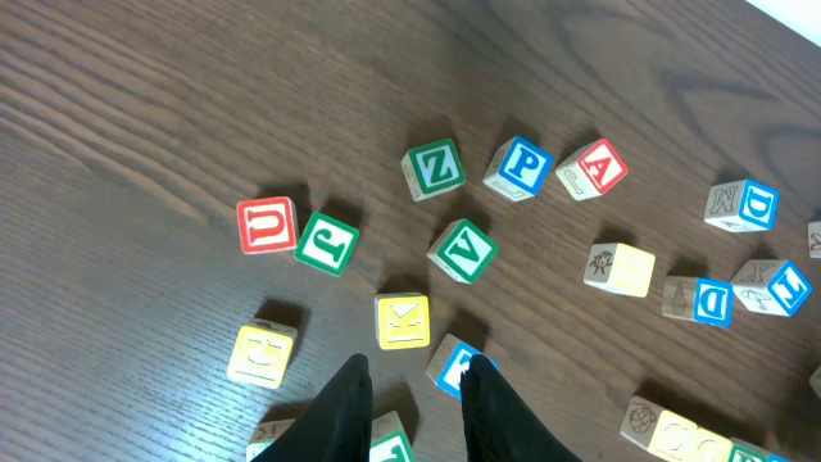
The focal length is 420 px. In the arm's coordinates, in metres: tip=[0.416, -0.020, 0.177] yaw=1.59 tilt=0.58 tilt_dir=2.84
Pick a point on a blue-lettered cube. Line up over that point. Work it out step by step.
Blue-lettered cube: pixel (522, 162)
Where the gripper would land: (355, 306)
Gap right in the image ~ 0.103 m
Gap up in the image ~ 0.094 m
Image right, in the arm's axes = (cos(yaw), sin(yaw)) = (cos(1.59), sin(1.59)) = (-0.019, 1.000)
Image up, in the arm's axes = (-sin(yaw), cos(yaw)) = (-1.000, -0.019)
Move = gap right * image right + gap up * image up = 0.103 * (-0.019, 1.000) + 0.094 * (-1.000, -0.019) = (-0.096, 0.101) m
New position = tip + move = (0.416, -0.020) + (-0.096, 0.101) = (0.320, 0.081) m
Distance to move = sqrt((-0.096)**2 + 0.101**2) = 0.139 m
Lined up before moving (within 0.02 m)? 0.139 >= 0.02, so no
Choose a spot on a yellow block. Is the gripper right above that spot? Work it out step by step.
Yellow block: pixel (403, 312)
Where the gripper would land: (355, 306)
Gap right in the image ~ 0.027 m
Gap up in the image ~ -0.001 m
Image right, in the arm's axes = (cos(yaw), sin(yaw)) = (cos(1.59), sin(1.59)) = (-0.019, 1.000)
Image up, in the arm's axes = (-sin(yaw), cos(yaw)) = (-1.000, -0.019)
Move = gap right * image right + gap up * image up = 0.027 * (-0.019, 1.000) + (-0.001) * (-1.000, -0.019) = (0.000, 0.027) m
New position = tip + move = (0.416, -0.020) + (0.000, 0.027) = (0.416, 0.007) m
Distance to move = sqrt(0.000**2 + 0.027**2) = 0.027 m
Lined up (within 0.02 m)? 0.027 >= 0.02, so no
